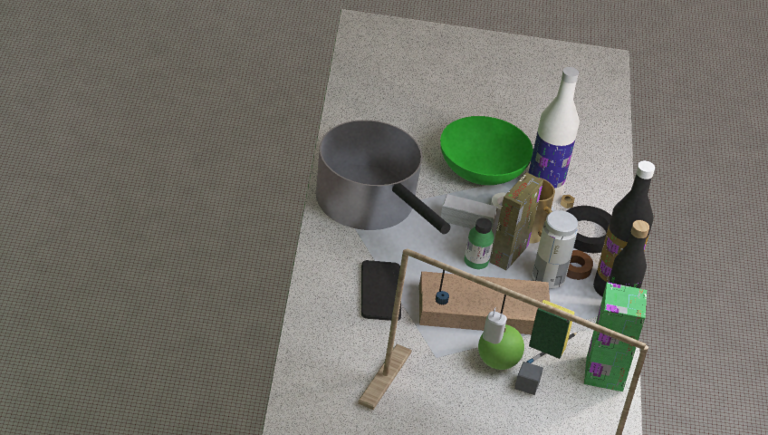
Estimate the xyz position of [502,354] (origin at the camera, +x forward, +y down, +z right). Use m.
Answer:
(3.090, 0.242, 0.208)

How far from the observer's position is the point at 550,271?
3279 millimetres

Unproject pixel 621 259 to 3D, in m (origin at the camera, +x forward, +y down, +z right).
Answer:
(3.163, 0.076, 0.429)

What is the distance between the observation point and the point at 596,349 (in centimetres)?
307.5

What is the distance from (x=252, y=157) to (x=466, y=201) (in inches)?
55.80

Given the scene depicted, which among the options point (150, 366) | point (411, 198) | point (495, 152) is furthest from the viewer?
point (150, 366)

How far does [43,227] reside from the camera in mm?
4425

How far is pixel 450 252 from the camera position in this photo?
11.021 ft

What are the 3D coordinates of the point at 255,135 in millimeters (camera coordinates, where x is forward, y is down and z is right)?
(4798, -224, -351)

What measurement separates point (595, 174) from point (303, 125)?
4.707 ft

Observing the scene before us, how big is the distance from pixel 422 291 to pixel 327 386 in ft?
0.914

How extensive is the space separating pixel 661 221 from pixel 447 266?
196.3 cm

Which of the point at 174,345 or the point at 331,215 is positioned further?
the point at 174,345

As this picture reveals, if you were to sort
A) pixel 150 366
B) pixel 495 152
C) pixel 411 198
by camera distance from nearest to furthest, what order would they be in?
pixel 411 198 < pixel 495 152 < pixel 150 366

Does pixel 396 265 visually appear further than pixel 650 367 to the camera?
No

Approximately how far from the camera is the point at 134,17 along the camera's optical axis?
5143mm

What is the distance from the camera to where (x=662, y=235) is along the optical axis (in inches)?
184.17

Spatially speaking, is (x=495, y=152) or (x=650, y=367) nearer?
(x=495, y=152)

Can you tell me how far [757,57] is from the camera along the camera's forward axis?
5356 mm

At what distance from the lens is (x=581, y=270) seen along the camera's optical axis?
3334 mm

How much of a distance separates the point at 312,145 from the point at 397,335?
5.527ft

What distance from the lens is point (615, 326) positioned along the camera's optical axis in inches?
119.43

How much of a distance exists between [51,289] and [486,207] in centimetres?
133.9
